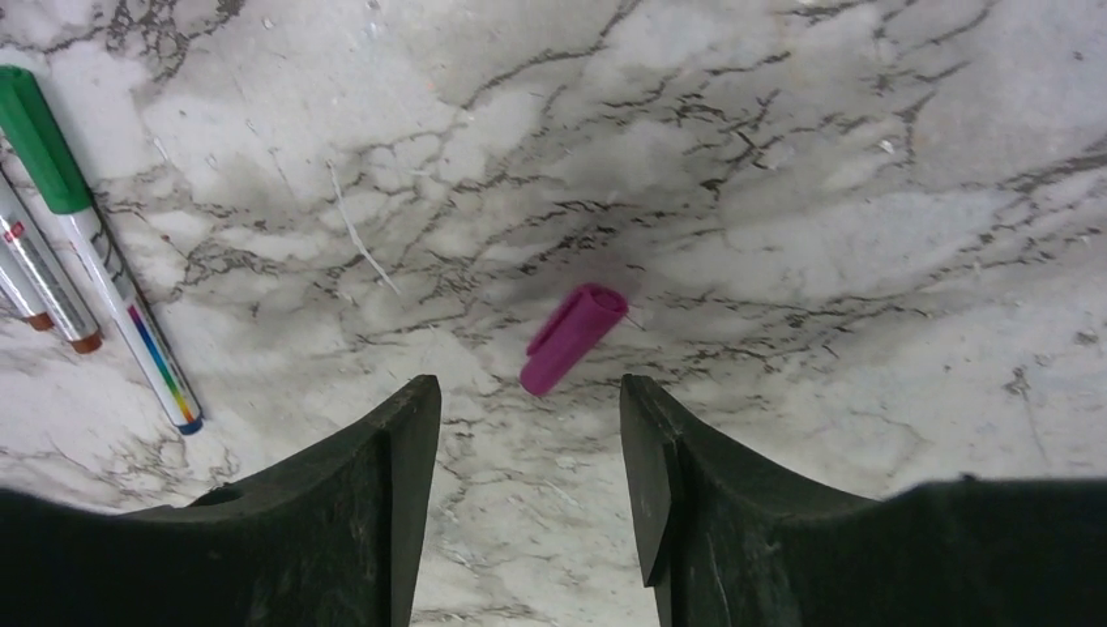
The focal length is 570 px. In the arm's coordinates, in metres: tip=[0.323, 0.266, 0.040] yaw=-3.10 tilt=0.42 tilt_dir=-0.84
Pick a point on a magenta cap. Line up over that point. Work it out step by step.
Magenta cap: at (589, 312)
Spot straight below the gripper: (548, 352)
Offset right in the picture: about 0.012 m
Offset up in the picture: about 0.016 m
Picture right, in the arm's axes = (cos(yaw), sin(yaw)) = (cos(-3.10), sin(-3.10)) = (-0.999, -0.042)
Picture up, in the arm's axes = (-sin(yaw), cos(yaw)) = (0.042, -0.999)
Move = offset right * picture right + offset up * picture up = 0.012 * (-0.999, -0.042) + 0.016 * (0.042, -0.999) = (-0.011, -0.016) m
Goal = tip + move = (0.323, 0.266) + (-0.011, -0.016) = (0.312, 0.250) m
Distance to move = sqrt((-0.011)^2 + (-0.016)^2) = 0.019 m
Lined up before moving (within 0.02 m)? 0.019 < 0.02, so yes
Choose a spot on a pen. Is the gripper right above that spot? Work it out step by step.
Pen: at (29, 124)
Spot straight below the gripper: (548, 352)
Offset right in the picture: about -0.156 m
Offset up in the picture: about 0.056 m
Picture right, in the arm's axes = (cos(yaw), sin(yaw)) = (cos(-3.10), sin(-3.10)) = (-0.999, -0.042)
Picture up, in the arm's axes = (-sin(yaw), cos(yaw)) = (0.042, -0.999)
Move = offset right * picture right + offset up * picture up = -0.156 * (-0.999, -0.042) + 0.056 * (0.042, -0.999) = (0.158, -0.049) m
Goal = tip + move = (0.323, 0.266) + (0.158, -0.049) = (0.481, 0.217) m
Distance to move = sqrt(0.158^2 + (-0.049)^2) = 0.165 m
Lined up (within 0.02 m)? 0.165 >= 0.02, so no
